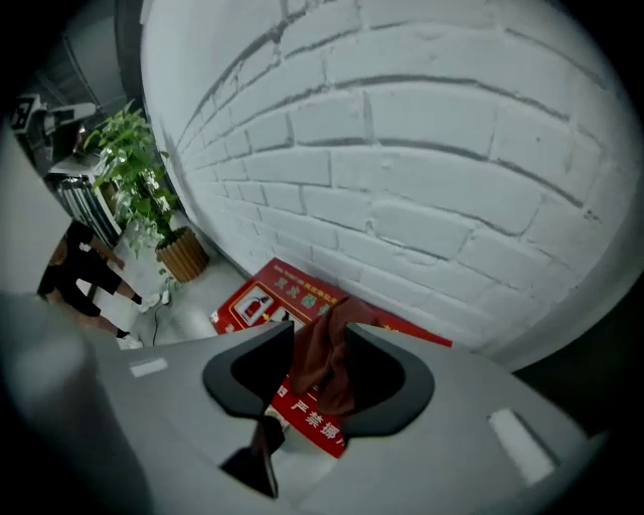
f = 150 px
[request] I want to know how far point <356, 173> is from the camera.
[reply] Approximately 16.3 cm.
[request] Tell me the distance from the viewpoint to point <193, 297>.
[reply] Approximately 99.4 cm.
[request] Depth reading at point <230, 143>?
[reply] Approximately 26.9 cm.
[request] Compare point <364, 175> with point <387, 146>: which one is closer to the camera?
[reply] Point <387, 146>.
